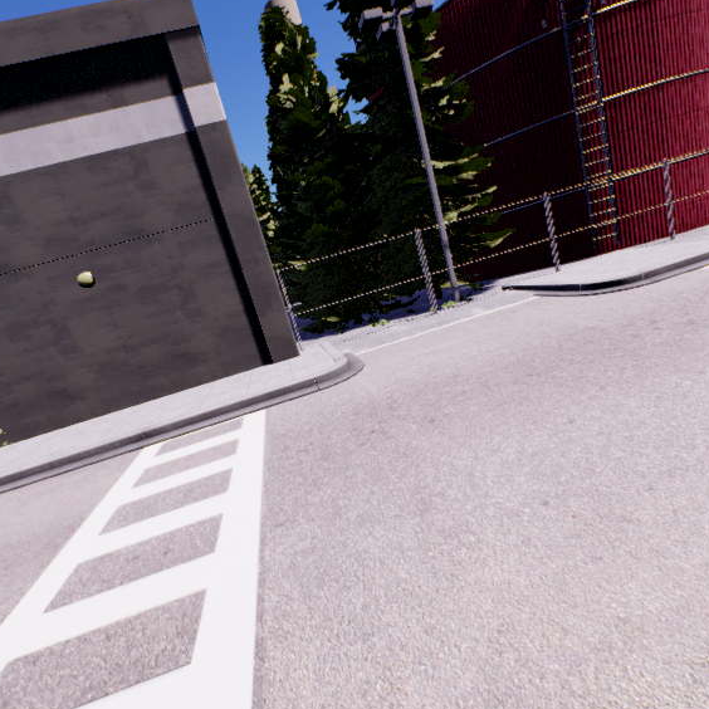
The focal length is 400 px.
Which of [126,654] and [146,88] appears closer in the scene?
[126,654]

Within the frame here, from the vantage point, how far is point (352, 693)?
253 centimetres

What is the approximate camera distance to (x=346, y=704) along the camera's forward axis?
2471mm

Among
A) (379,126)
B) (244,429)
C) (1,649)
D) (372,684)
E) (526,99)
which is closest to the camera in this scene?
(372,684)

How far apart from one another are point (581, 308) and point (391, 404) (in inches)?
249

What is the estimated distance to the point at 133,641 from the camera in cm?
342

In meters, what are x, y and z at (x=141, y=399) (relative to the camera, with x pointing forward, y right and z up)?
(12.96, -7.02, -1.49)

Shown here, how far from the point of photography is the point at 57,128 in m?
11.4

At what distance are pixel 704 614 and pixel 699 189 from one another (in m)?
21.6

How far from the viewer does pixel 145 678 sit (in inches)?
119

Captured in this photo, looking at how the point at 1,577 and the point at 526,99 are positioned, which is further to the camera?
the point at 526,99

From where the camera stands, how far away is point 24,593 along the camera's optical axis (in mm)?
4566

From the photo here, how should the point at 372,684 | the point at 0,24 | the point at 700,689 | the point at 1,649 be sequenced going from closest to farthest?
the point at 700,689 < the point at 372,684 < the point at 1,649 < the point at 0,24

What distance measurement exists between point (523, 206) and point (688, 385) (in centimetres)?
1582

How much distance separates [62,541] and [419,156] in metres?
17.0

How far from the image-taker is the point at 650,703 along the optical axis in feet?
6.93

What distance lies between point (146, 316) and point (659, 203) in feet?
68.5

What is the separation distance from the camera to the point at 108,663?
3256 mm

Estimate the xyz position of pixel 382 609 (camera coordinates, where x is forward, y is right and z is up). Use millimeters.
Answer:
(3101, 217, -1995)

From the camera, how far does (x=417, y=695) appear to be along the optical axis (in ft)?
7.94

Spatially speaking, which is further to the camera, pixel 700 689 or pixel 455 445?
pixel 455 445

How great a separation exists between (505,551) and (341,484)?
2269mm

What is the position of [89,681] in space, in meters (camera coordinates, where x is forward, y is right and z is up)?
(3.12, -2.14, -2.65)
